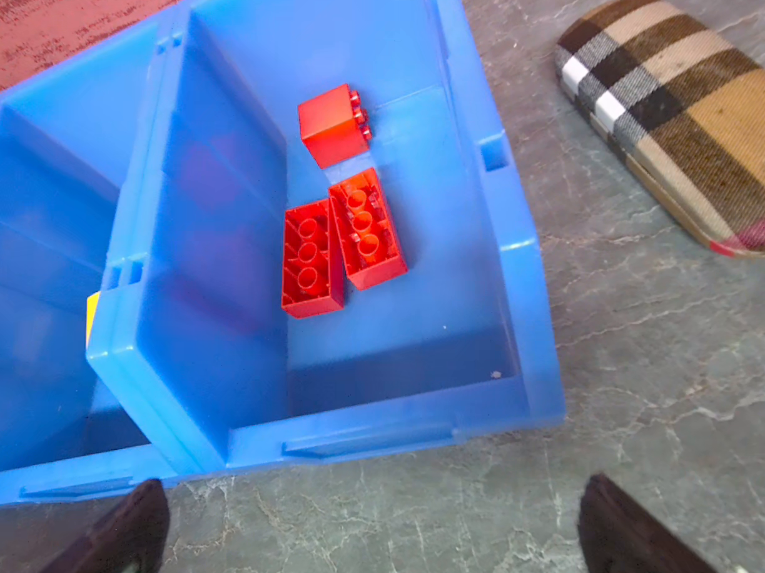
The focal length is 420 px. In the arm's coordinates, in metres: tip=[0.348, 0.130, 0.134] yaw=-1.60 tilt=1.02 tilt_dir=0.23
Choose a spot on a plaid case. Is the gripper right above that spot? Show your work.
Plaid case: pixel (752, 170)
Spot straight below the gripper: (463, 507)
Offset right in the image ~ 0.142 m
Offset up in the image ~ 0.117 m
Image right, in the arm's axes = (cos(yaw), sin(yaw)) = (cos(-1.60), sin(-1.60)) = (-0.029, -1.000)
Image up, in the arm's axes = (-sin(yaw), cos(yaw)) = (1.000, -0.029)
Move = offset right * image right + offset up * image up = 0.142 * (-0.029, -1.000) + 0.117 * (1.000, -0.029) = (0.113, -0.145) m
Goal = tip + move = (0.348, 0.130) + (0.113, -0.145) = (0.461, -0.015) m
Length of the move = sqrt(0.113**2 + (-0.145)**2) = 0.184 m
Lined up (within 0.02 m)? 0.184 >= 0.02, so no
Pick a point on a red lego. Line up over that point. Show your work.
Red lego: pixel (372, 254)
Spot straight below the gripper: (463, 507)
Offset right in the image ~ -0.030 m
Offset up in the image ~ 0.116 m
Image right, in the arm's axes = (cos(yaw), sin(yaw)) = (cos(-1.60), sin(-1.60)) = (-0.029, -1.000)
Image up, in the arm's axes = (-sin(yaw), cos(yaw)) = (1.000, -0.029)
Move = offset right * image right + offset up * image up = -0.030 * (-0.029, -1.000) + 0.116 * (1.000, -0.029) = (0.117, 0.027) m
Goal = tip + move = (0.348, 0.130) + (0.117, 0.027) = (0.465, 0.157) m
Length of the move = sqrt(0.117**2 + 0.027**2) = 0.120 m
Lined up to begin with (within 0.02 m)? 0.120 >= 0.02, so no
